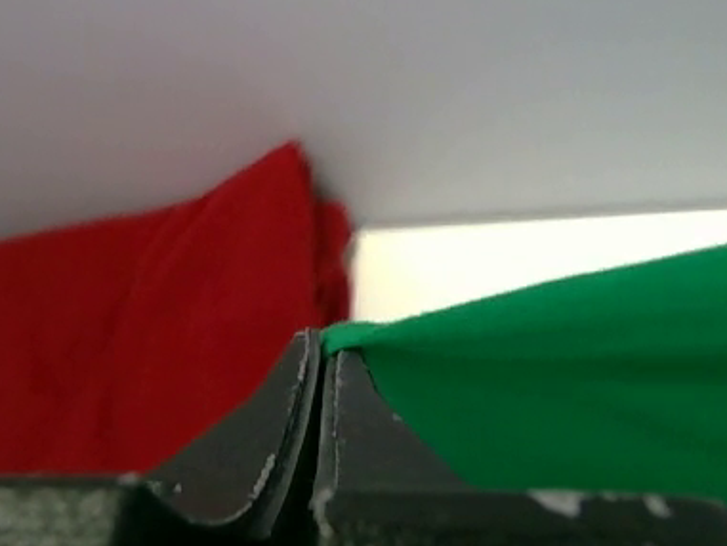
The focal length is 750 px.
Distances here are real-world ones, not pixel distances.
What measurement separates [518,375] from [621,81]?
27.0cm

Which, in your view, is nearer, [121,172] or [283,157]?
[283,157]

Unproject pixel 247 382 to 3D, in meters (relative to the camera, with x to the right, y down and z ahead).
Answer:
(-0.052, 0.049, 0.334)

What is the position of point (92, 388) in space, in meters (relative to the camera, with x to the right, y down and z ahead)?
(-0.128, 0.054, 0.350)

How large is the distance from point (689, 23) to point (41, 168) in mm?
356

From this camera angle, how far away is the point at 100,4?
14.03 inches

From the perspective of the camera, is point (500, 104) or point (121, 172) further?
point (121, 172)

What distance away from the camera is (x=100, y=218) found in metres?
0.46

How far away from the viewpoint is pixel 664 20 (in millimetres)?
336

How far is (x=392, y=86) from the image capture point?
37.5 cm

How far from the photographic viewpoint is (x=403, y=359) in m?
0.13

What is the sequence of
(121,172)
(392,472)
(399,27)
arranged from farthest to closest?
(121,172) > (399,27) > (392,472)

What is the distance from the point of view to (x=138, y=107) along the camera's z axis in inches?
15.67

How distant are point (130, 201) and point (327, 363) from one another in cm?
35.5

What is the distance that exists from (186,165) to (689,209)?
0.28 metres

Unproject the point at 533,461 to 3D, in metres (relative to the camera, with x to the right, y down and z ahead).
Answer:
(0.032, 0.035, 0.141)

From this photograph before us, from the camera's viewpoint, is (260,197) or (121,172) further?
(121,172)

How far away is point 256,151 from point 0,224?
0.18 m

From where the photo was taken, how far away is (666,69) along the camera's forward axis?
354mm

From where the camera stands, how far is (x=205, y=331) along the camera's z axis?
1.169 ft

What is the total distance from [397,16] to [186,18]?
0.10 m

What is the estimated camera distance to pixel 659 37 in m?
0.34

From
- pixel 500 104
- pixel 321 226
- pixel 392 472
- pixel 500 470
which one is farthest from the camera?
pixel 321 226
